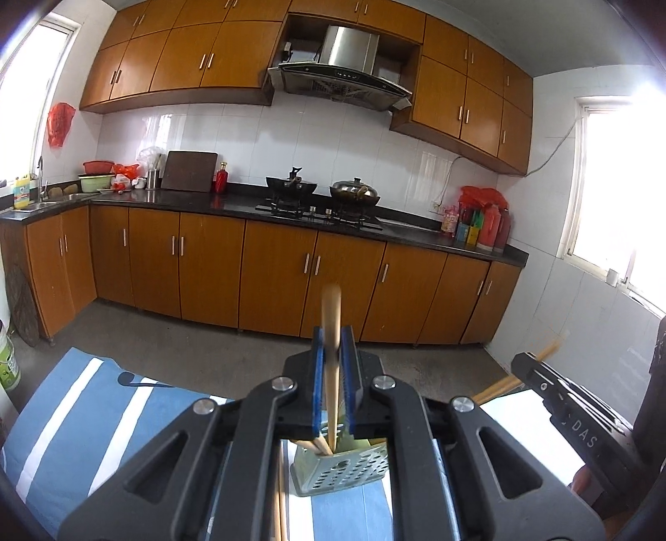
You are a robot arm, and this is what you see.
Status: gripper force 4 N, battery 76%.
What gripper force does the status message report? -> The reported gripper force is 4 N.
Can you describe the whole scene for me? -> This is a kitchen with brown cabinets above and below a dark countertop, where two dark pans sit on a stove beneath a range hood. Bright windows are on the left and right, and bottles and red plastic bags are on the counter. In the foreground, black gripper jaws are over a blue and white striped cloth, near a pale slotted basket and some light wooden sticks.
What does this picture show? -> It shows a kitchen seen from behind a black gripper, with light wooden sticks and a pale slotted container on a striped cloth in front.
Judging by depth only, is the pale green perforated utensil holder located at <346, 472> nearer to the viewer than the light wooden chopstick located at <332, 333>? (Y/N) -> N
Along the viewing direction, how far away is the surface at <460, 78>? Round it. -> 122cm
Not the pixel distance, the real one: how far is the pale green perforated utensil holder located at <346, 472> from the light wooden chopstick located at <332, 333>? Round it. -> 23cm
Which sits closer to the camera, the surface at <453, 122> or the surface at <198, 176>, in this frame? -> The surface at <453, 122>
